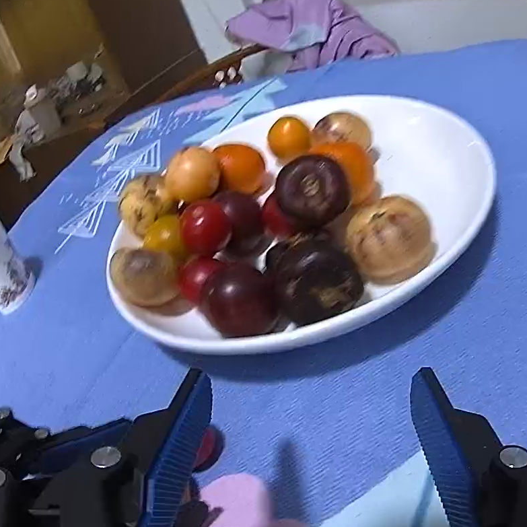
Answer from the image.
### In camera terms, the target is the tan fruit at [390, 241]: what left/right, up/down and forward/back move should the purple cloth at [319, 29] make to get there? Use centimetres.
right 2.1 cm / down 58.1 cm / back 70.8 cm

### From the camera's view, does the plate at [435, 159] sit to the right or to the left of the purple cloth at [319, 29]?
right

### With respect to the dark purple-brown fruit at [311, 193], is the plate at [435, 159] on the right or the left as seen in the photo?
right

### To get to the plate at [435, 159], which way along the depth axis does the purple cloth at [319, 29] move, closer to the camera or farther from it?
closer

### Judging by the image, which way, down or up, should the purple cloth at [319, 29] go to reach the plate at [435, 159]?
down

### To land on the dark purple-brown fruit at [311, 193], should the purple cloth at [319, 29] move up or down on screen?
down

